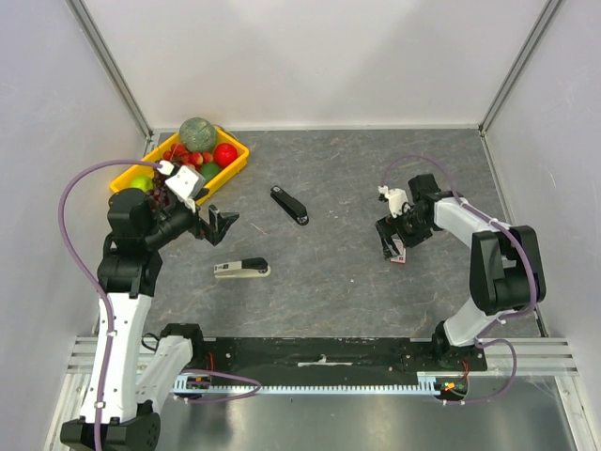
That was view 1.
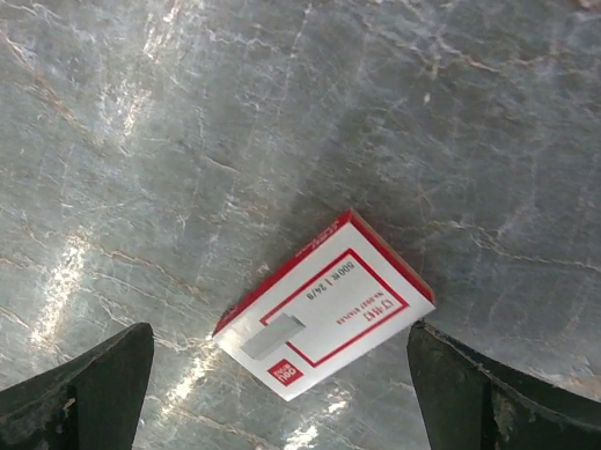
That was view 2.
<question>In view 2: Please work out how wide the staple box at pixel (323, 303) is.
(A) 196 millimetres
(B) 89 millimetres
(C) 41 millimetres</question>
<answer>C</answer>
